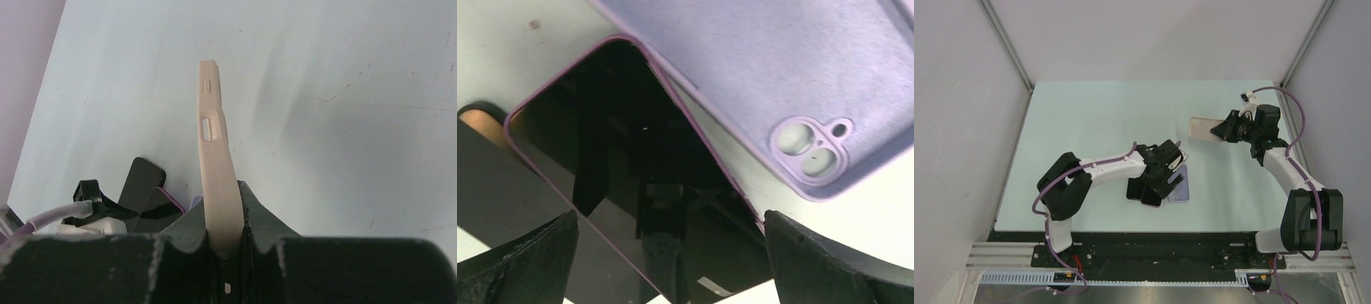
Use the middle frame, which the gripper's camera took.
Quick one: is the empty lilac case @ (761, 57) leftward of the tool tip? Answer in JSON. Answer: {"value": false}
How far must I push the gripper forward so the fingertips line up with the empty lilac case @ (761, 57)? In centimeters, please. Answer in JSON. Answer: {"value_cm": 3.9}
